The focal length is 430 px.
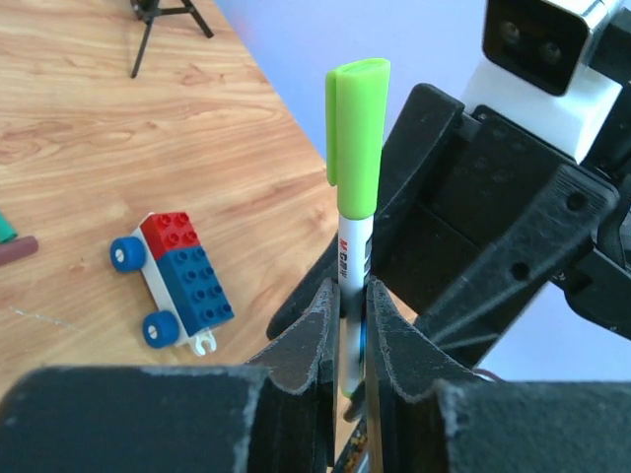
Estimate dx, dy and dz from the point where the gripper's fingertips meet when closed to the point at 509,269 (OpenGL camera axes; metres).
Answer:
(0.057, 0.007, -0.001)

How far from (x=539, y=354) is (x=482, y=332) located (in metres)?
0.586

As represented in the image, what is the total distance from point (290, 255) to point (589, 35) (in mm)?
392

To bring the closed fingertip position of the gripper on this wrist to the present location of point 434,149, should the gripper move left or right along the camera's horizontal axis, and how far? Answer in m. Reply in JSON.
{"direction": "right", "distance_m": 0.034}

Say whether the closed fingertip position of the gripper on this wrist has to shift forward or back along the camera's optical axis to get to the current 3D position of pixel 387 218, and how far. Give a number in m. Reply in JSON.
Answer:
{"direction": "forward", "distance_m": 0.026}

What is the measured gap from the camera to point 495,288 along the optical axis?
0.149 m

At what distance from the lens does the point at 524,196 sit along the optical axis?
15.9 centimetres

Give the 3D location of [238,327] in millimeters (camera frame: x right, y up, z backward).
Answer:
(-69, -83, -394)

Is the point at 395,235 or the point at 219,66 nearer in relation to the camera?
the point at 395,235

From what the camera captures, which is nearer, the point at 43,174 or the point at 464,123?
the point at 464,123

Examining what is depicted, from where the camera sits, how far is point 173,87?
498 millimetres

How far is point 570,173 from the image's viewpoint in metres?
0.144

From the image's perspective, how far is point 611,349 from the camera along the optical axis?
1.928 feet

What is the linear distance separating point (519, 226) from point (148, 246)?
0.903 feet

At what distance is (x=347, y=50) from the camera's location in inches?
25.33

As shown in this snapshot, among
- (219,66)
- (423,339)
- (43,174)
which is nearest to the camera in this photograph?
(423,339)

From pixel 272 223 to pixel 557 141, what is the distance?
1.224 feet

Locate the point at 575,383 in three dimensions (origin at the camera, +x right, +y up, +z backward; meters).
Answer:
(0.021, -0.012, -0.032)

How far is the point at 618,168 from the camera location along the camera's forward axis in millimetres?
211

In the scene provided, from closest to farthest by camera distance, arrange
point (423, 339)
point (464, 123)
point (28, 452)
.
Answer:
point (28, 452) < point (423, 339) < point (464, 123)

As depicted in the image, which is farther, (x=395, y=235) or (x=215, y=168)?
(x=215, y=168)

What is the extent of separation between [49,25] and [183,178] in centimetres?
18.1

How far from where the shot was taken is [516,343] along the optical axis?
0.659 m

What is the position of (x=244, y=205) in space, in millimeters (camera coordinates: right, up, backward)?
(-77, 34, -482)

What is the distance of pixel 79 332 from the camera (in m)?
0.302

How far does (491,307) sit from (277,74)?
64.3 centimetres

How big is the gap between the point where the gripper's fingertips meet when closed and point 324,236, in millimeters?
414
